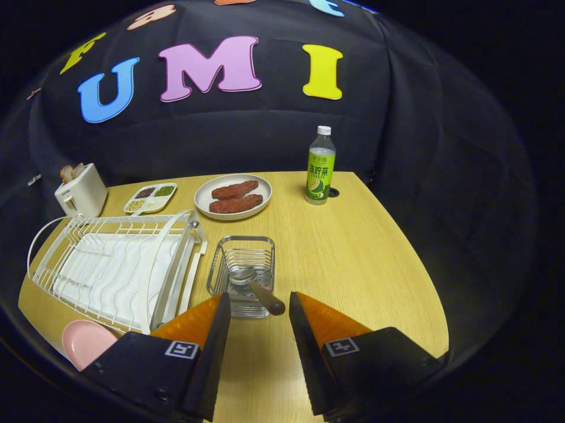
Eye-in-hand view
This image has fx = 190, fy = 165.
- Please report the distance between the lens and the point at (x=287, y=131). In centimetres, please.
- About 65.8 cm.
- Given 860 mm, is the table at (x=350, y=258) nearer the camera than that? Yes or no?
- yes
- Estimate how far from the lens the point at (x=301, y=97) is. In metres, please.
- The camera is 0.576 m from the point at (x=301, y=97).
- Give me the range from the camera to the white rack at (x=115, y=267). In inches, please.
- 10.1 in from the camera.
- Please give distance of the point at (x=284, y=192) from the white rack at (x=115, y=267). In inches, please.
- My estimate is 18.8 in.
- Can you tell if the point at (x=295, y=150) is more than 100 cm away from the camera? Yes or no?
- no
